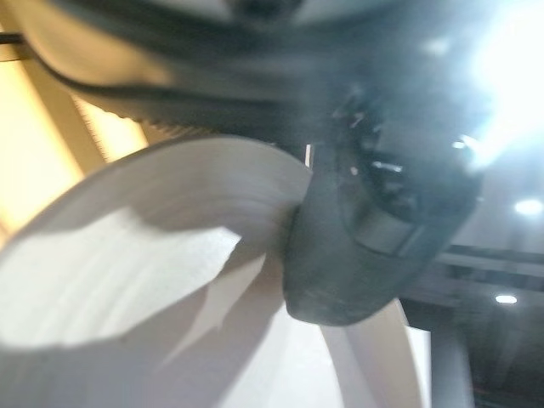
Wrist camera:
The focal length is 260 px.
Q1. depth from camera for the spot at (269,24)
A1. Looking through the camera, the spot at (269,24) is about 0.044 m away.

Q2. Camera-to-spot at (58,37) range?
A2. The spot at (58,37) is at a depth of 0.049 m.

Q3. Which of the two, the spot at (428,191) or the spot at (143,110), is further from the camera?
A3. Of the spot at (428,191) and the spot at (143,110), the more distant from the viewpoint is the spot at (143,110).

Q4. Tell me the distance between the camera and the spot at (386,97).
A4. The distance between the lens and the spot at (386,97) is 0.047 m.

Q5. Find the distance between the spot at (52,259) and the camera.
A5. From the lens, the spot at (52,259) is about 0.039 m away.

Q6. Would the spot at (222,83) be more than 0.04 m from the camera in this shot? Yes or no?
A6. Yes.

